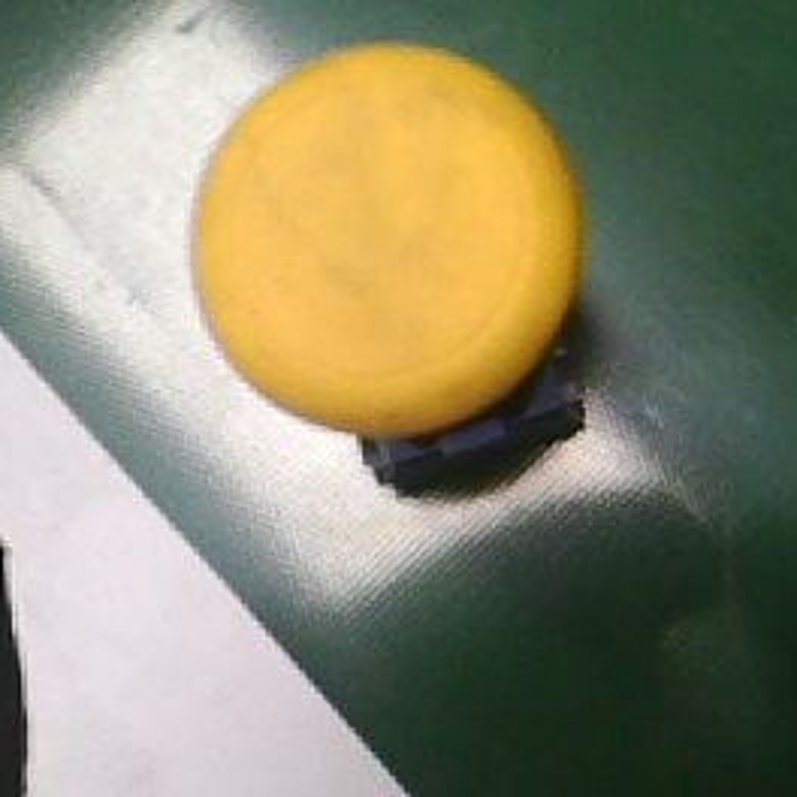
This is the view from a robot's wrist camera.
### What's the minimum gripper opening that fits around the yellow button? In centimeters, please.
4.0

